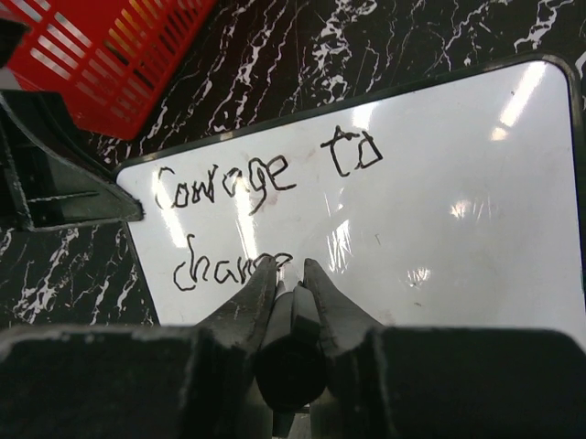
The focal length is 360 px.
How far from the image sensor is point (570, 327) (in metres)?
0.198

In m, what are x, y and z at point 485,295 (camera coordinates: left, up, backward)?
(-0.110, -0.042, -0.207)

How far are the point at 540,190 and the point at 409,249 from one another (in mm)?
74

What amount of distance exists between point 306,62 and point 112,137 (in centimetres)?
29.9

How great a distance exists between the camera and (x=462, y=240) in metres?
0.204

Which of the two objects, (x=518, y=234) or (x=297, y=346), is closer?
(x=297, y=346)

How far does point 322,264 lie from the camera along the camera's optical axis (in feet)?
0.766

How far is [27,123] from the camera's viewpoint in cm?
24.5

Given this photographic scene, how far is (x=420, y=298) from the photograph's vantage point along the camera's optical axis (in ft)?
0.718

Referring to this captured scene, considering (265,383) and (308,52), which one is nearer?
(265,383)

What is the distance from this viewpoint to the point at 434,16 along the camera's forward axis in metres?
0.389

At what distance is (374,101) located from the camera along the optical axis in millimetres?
201

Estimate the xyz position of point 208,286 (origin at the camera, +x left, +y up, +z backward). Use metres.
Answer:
(0.066, -0.047, -0.267)

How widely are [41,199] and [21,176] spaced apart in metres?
0.020

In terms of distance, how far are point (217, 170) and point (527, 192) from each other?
18.5cm

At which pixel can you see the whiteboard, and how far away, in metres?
(439, 210), 0.204 metres

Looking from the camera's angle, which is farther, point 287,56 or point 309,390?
point 287,56

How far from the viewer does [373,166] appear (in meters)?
0.210

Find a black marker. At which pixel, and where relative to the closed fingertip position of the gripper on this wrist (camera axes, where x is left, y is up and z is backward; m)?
[293, 352], offset (-0.001, -0.006, 0.080)
